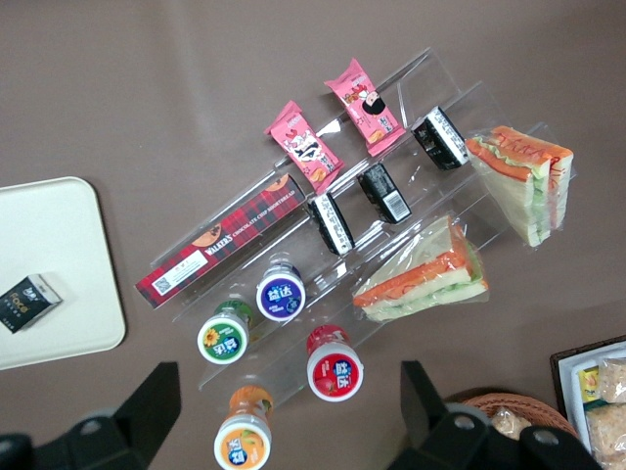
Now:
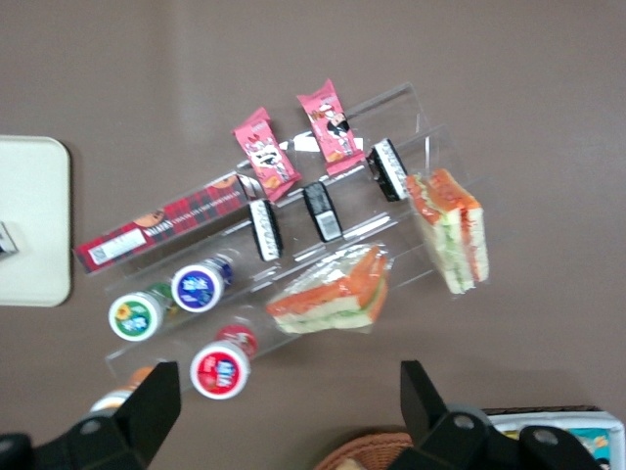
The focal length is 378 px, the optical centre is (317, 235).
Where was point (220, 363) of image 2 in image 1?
[336, 365]
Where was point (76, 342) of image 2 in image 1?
[143, 379]
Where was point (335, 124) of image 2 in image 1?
[371, 103]
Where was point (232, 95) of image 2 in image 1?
[251, 94]
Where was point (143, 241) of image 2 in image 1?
[205, 261]
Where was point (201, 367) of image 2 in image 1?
[318, 374]
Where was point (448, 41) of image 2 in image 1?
out of view
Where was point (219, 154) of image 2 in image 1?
[251, 157]
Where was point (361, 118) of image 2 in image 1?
[388, 93]
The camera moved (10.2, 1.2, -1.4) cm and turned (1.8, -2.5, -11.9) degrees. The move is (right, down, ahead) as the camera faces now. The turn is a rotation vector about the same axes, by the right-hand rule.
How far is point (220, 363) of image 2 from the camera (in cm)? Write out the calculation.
In image 1: (336, 365)
Lens distortion: small
Without the rotation = (336, 365) rotated by (-1.8, 2.5, 11.9) degrees = (324, 381)
Shift in x = 324 - 220 = 104 px
Pixels from centre = 324 - 317 = 7 px
Depth = (focal length * move right - pixels from centre * move ahead) / shift = (378 * 10.2 - 7 * (-1.4)) / 104 = (3855.6 - (-9.8)) / 104 = 3865.4 / 104 = 37.2 cm
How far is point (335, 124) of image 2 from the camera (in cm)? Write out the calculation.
In image 1: (371, 103)
Lens distortion: small
Without the rotation = (371, 103) rotated by (-1.8, 2.5, 11.9) degrees = (412, 131)
Shift in x = 412 - 335 = 77 px
Pixels from centre = 412 - 317 = 95 px
Depth = (focal length * move right - pixels from centre * move ahead) / shift = (378 * 10.2 - 95 * (-1.4)) / 77 = (3855.6 - (-133)) / 77 = 3988.6 / 77 = 51.8 cm
